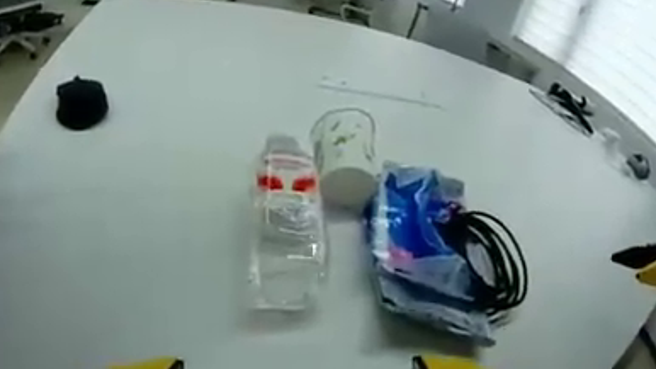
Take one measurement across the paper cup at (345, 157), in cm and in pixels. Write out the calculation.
Real span ≈ 9.9 cm
Opposite edges: (340, 109), (351, 206)
Span in pixels = √((351 - 340)² + (206 - 109)²) = 98 px
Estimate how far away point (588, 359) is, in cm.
26.9
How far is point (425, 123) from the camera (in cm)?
58.6
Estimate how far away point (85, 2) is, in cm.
203.5
